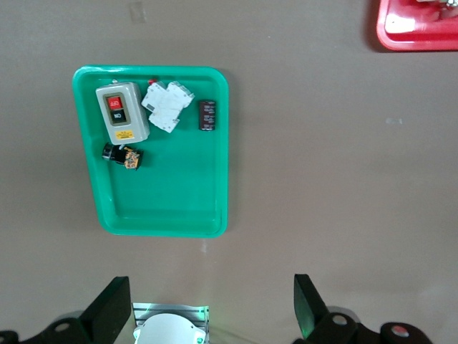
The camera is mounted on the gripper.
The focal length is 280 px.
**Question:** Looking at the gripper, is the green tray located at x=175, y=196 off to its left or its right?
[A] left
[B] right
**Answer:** A

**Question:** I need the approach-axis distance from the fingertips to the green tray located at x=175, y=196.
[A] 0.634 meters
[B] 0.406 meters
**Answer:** B

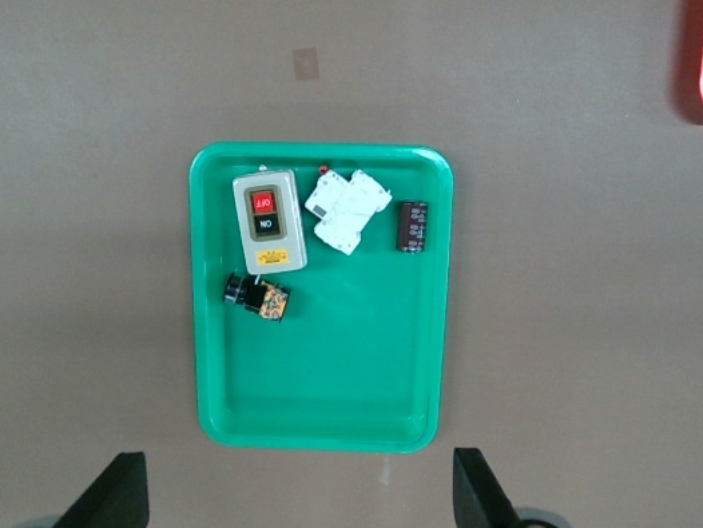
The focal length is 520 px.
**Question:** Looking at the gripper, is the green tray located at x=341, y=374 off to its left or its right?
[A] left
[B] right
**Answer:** B

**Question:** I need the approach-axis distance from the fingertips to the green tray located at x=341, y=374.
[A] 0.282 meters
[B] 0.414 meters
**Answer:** B

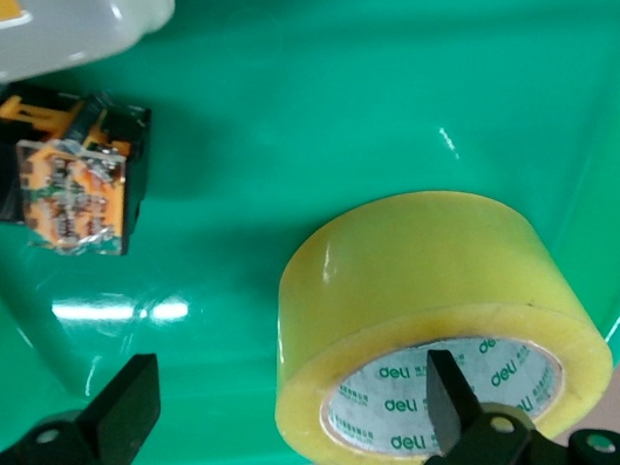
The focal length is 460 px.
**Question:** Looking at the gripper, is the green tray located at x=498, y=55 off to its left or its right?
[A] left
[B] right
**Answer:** B

